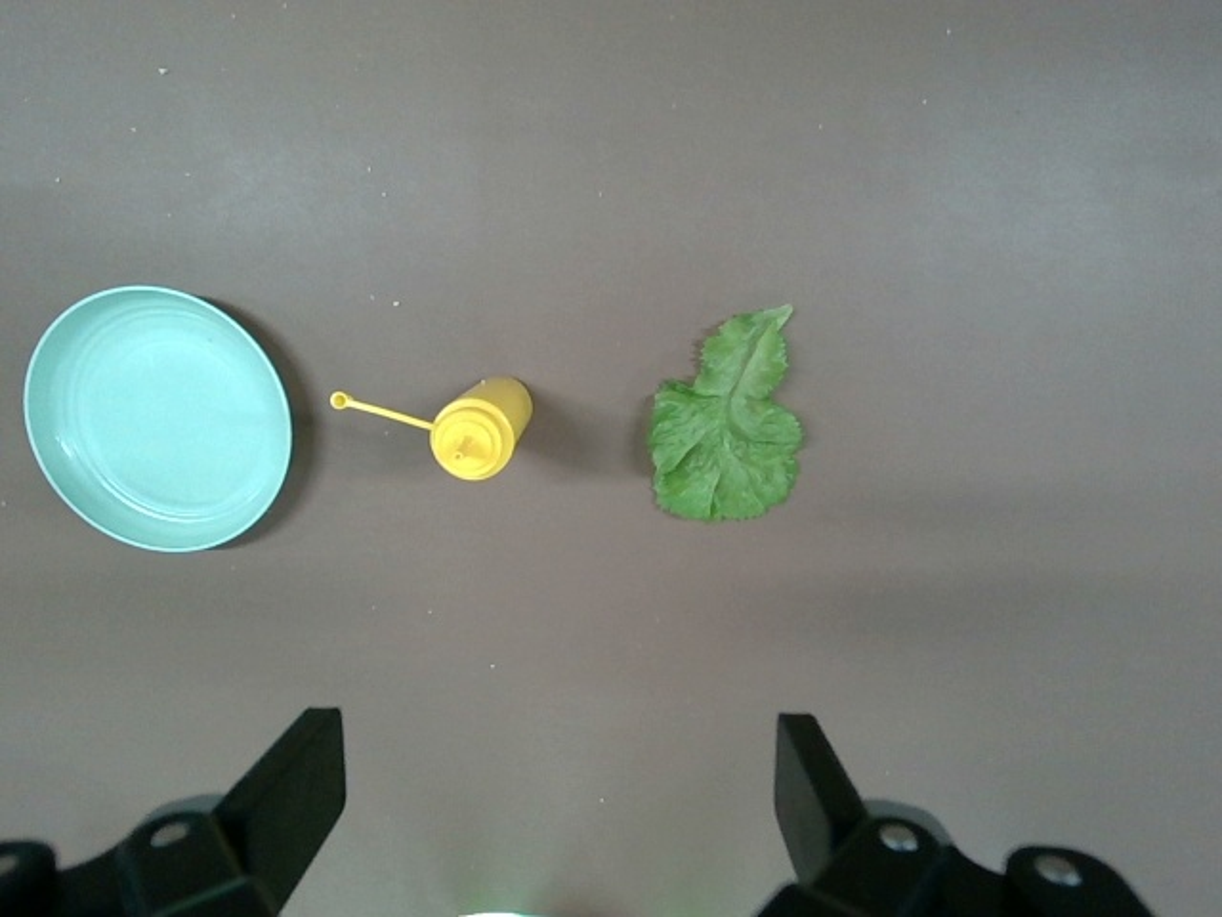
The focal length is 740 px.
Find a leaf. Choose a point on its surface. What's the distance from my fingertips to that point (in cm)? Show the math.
Where the fingertips would meet: pixel (567, 731), depth ≈ 16.4 cm
Leaf: pixel (722, 440), depth ≈ 54.7 cm
Forward = object depth - fingertip depth = 54.7 - 16.4 = 38.3 cm
Right of the fingertips ≈ 9.0 cm
Down from the fingertips ≈ -7.6 cm
Total distance = √(forward² + right² + down²) = √(38.3² + 9.0² + (-7.6)²) = 40.1 cm
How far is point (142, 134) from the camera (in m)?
0.52
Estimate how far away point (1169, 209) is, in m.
0.52
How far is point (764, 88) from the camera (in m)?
0.51
